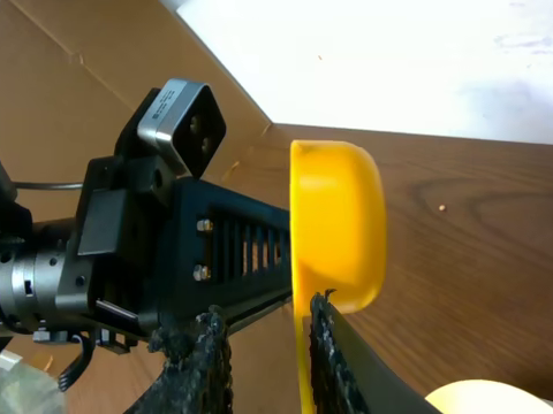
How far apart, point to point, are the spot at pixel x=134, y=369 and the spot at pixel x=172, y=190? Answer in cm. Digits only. 64.8
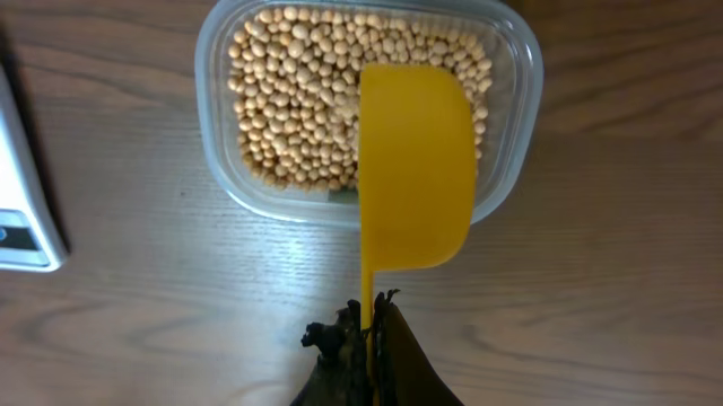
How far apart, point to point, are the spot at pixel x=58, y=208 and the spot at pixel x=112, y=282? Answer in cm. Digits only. 7.5
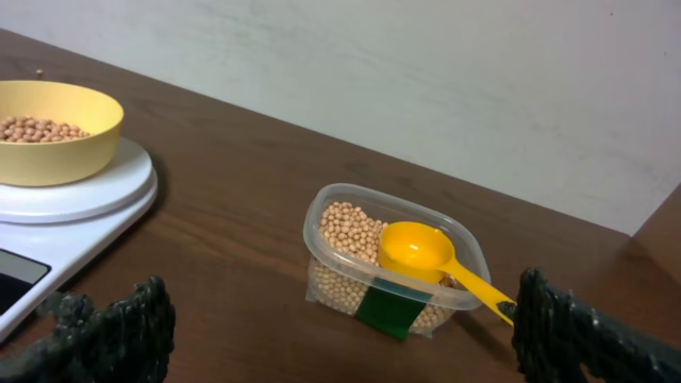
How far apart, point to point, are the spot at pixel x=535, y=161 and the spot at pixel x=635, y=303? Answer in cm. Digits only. 26.0
